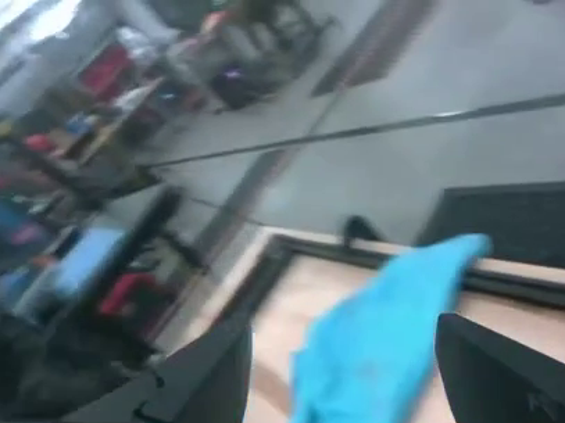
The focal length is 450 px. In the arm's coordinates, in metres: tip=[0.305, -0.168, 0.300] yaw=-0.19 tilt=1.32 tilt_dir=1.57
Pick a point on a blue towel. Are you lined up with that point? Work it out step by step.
Blue towel: at (376, 346)
Where the gripper would land if it went straight down: below the picture
Gap right in the picture ≈ -0.136 m
Gap up in the picture ≈ 0.268 m
Picture right, in the arm's axes = (cos(yaw), sin(yaw)) = (cos(-0.19), sin(-0.19)) = (0.982, -0.189)
Picture up, in the arm's axes = (-sin(yaw), cos(yaw)) = (0.189, 0.982)
Move = gap right * picture right + gap up * picture up = -0.136 * (0.982, -0.189) + 0.268 * (0.189, 0.982) = (-0.083, 0.289) m
Target = tip + move = (0.305, -0.168) + (-0.083, 0.289) = (0.222, 0.121) m
Length of the move = sqrt((-0.083)^2 + 0.289^2) = 0.301 m
Lined up (within 0.02 m)? 0.301 >= 0.02, so no
